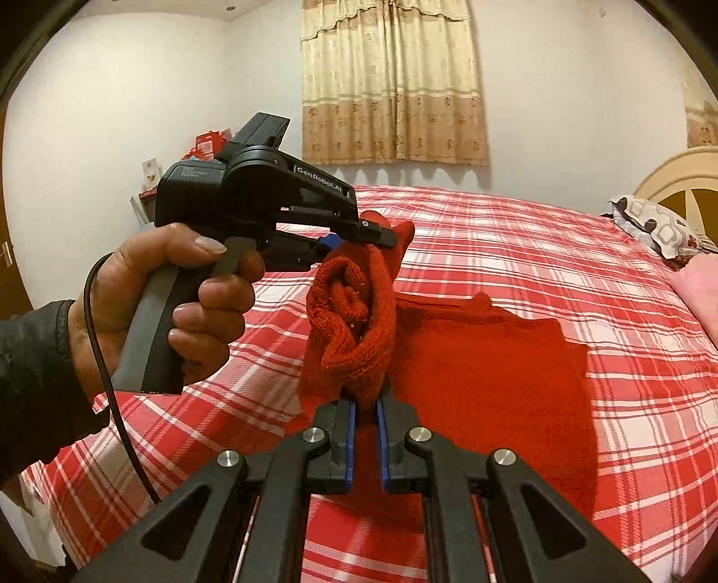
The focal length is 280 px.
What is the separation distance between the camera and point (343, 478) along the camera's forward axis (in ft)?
0.210

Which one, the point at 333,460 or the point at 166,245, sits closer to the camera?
the point at 333,460

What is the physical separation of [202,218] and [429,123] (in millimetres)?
2072

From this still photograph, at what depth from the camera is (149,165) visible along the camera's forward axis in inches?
53.58

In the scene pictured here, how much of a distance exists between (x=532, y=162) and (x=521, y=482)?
220.9cm

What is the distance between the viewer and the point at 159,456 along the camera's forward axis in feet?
0.536

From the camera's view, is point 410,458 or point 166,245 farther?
point 166,245

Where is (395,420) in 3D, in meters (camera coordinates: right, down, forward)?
(0.011, 0.037, 0.087)

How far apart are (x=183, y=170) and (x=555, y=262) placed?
0.582m

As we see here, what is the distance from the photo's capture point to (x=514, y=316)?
0.928 ft

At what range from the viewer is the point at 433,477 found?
0.059 meters

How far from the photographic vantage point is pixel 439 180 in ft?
6.163

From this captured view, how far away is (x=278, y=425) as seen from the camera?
7.91 inches

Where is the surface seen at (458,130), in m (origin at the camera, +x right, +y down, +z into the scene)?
(0.694, -1.284, 1.577)

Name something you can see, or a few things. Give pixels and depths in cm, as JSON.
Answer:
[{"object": "bed", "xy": [561, 251], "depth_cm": 49.3}, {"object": "red sweater", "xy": [494, 359], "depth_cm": 24.0}]

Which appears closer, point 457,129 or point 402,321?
point 402,321

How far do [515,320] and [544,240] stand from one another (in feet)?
1.414

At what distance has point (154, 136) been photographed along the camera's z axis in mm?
1403
